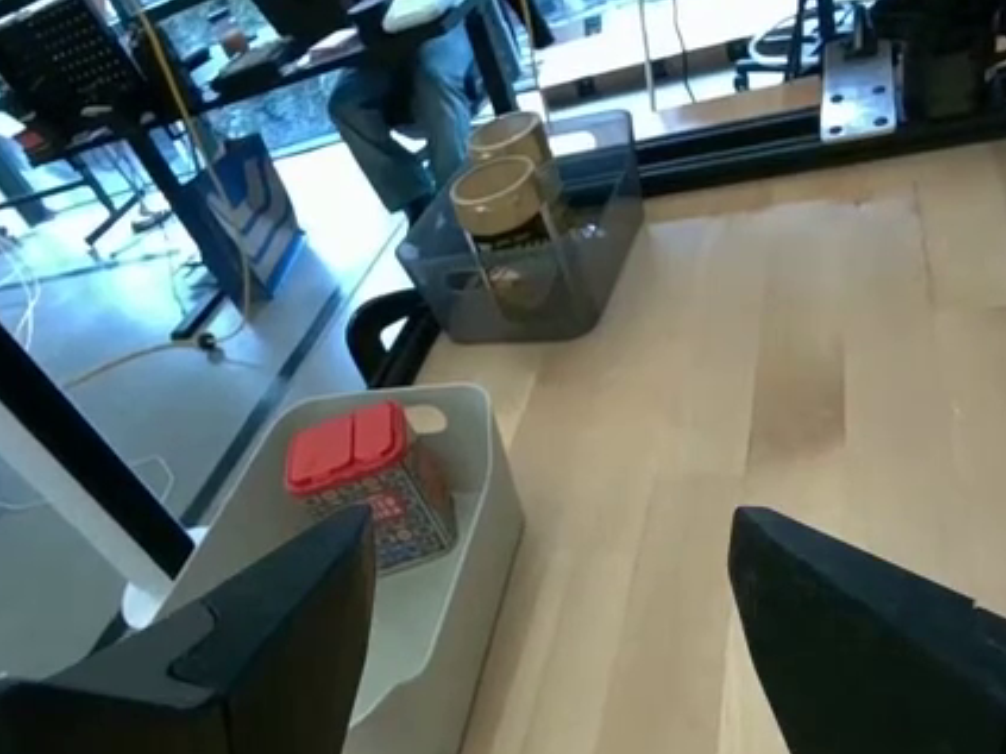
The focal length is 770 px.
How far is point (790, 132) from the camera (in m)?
0.62
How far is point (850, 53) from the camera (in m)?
0.66
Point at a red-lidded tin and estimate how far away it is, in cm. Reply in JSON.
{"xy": [355, 460], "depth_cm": 39.0}
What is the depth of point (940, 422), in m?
0.38
